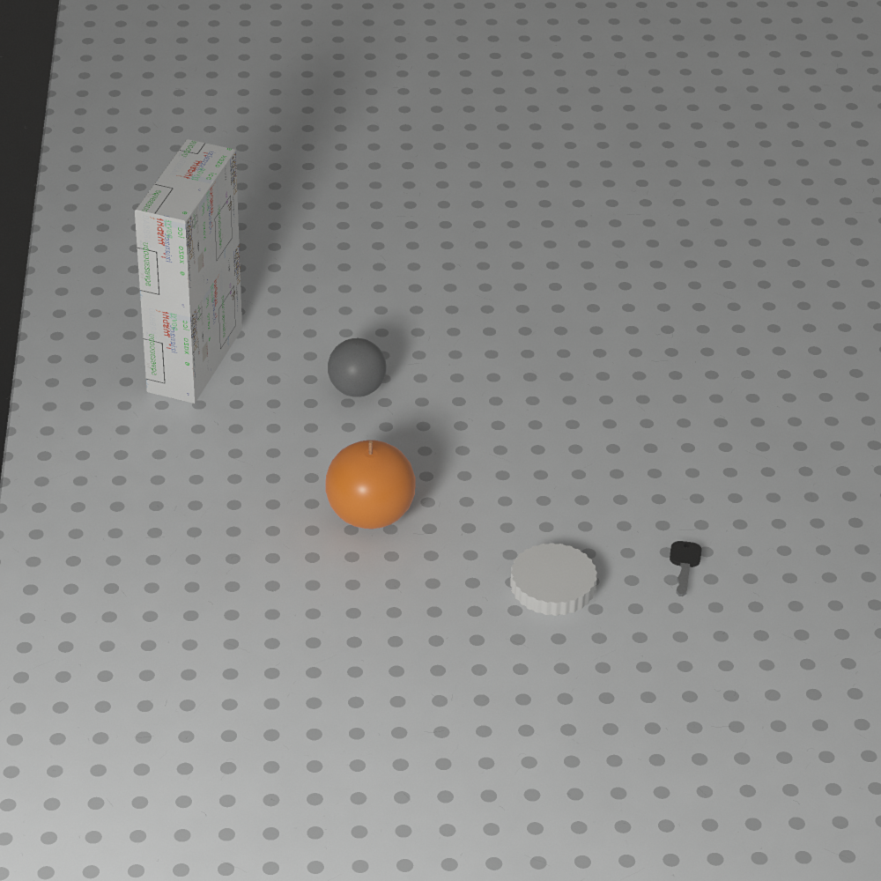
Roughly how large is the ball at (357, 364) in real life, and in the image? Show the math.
Real size ≈ 4.2 cm
Edge pixels: (357, 338), (357, 396)
Apparent size = 396 − 338 = 58 px
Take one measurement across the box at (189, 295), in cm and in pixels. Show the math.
Real size ≈ 18.7 cm
Edge pixels: (184, 144), (193, 403)
Apparent size = √((193 − 184)² + (403 − 144)²) = 259 px
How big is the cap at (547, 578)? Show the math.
Real size ≈ 5.7 cm
Edge pixels: (511, 576), (596, 582)
Apparent size = √((596 − 511)² + (582 − 576)²) = 85 px
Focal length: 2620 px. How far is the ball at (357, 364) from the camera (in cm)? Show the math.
Distance = focal length × real size / apparent size = 2620 × 4.2 / 58 = 189.7 cm
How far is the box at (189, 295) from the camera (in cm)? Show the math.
Distance = focal length × real size / apparent size = 2620 × 18.7 / 259 = 189.2 cm
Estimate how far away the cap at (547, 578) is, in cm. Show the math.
Distance = focal length × real size / apparent size = 2620 × 5.7 / 85 = 175.7 cm
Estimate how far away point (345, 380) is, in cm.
188.6
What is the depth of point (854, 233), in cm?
207.6
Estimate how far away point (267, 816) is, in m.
1.611
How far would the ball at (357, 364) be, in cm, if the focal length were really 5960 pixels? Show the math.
Distance = focal length × real size / apparent size = 5960 × 4.2 / 58 = 431.6 cm
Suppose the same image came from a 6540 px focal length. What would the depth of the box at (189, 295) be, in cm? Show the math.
Distance = focal length × real size / apparent size = 6540 × 18.7 / 259 = 472.2 cm
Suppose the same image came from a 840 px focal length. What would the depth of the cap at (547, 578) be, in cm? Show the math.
Distance = focal length × real size / apparent size = 840 × 5.7 / 85 = 56.3 cm
